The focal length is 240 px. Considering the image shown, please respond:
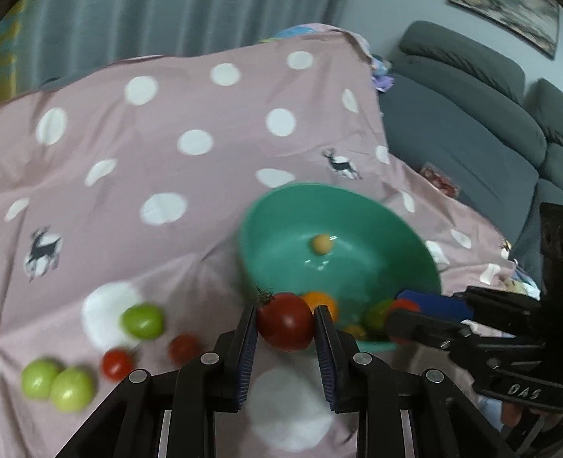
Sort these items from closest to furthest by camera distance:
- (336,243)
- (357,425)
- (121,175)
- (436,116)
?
(357,425), (336,243), (121,175), (436,116)

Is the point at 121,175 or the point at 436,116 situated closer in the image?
the point at 121,175

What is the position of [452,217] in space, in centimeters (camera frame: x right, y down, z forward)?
(44.4, -4.0, 52.4)

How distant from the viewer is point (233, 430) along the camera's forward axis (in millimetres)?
138

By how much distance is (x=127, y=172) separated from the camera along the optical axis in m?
0.351

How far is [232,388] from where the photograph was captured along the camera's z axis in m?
0.065

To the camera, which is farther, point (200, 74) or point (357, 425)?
point (200, 74)

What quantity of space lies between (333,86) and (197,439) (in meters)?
0.646

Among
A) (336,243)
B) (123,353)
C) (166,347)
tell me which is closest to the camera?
(123,353)

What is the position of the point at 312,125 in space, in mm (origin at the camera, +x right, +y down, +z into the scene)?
(72, -246, 538)

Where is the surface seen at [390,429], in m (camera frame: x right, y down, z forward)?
(0.028, 0.050, 0.041)

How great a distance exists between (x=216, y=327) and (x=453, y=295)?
0.191m

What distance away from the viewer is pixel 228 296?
0.670 feet

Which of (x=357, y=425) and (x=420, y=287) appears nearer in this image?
(x=357, y=425)

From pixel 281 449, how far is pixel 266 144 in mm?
519

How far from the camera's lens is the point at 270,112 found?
1.694ft

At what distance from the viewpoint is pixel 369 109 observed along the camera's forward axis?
22.76 inches

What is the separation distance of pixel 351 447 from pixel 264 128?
22.01 inches

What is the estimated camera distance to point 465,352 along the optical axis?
0.084 m

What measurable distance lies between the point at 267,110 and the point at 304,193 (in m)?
0.331

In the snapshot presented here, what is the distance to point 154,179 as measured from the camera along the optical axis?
357 mm

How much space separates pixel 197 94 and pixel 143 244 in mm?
366

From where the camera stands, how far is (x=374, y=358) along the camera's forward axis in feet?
0.235
